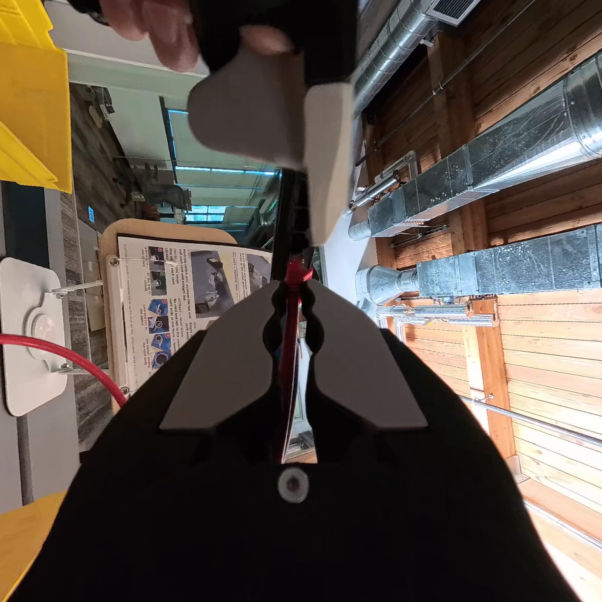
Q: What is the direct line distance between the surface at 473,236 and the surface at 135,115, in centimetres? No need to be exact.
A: 440 cm
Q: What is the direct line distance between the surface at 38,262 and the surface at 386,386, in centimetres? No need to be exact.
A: 61 cm
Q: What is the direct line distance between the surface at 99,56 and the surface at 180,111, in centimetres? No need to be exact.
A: 144 cm
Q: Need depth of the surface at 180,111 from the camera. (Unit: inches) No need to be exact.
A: 146 in
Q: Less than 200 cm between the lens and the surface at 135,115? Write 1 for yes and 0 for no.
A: 0
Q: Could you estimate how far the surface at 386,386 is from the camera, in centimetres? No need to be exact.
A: 8 cm
